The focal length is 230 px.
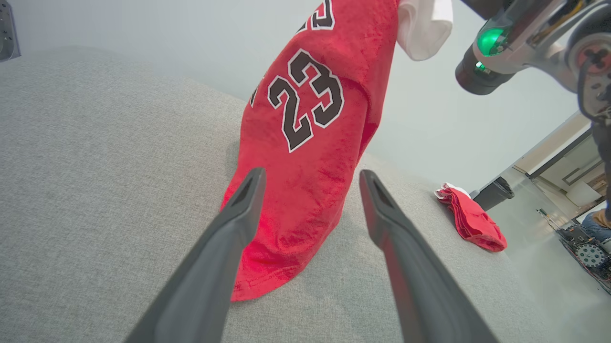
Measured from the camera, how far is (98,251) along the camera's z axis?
0.634 ft

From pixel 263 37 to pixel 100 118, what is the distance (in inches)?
20.32

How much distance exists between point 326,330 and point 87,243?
240 mm

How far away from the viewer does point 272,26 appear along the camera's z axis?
2.150 ft

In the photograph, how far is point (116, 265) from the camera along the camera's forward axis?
193 millimetres

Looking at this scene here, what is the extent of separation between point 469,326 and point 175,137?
0.349 m

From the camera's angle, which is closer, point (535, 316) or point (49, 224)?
point (49, 224)

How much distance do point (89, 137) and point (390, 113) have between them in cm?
84.7

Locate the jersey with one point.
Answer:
(310,143)

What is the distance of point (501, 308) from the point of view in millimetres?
385

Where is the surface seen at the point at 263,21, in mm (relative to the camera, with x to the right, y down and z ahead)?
(-118, -400, 645)

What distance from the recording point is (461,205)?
503 mm

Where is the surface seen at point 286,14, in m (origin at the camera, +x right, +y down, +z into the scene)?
(-0.053, -0.414, 0.638)

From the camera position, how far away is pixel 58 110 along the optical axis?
0.266 metres

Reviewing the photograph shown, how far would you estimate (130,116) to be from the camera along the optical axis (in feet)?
1.009

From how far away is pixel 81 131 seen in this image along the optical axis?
26.0 cm

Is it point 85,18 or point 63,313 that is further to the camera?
point 85,18

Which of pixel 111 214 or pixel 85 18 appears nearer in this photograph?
pixel 111 214
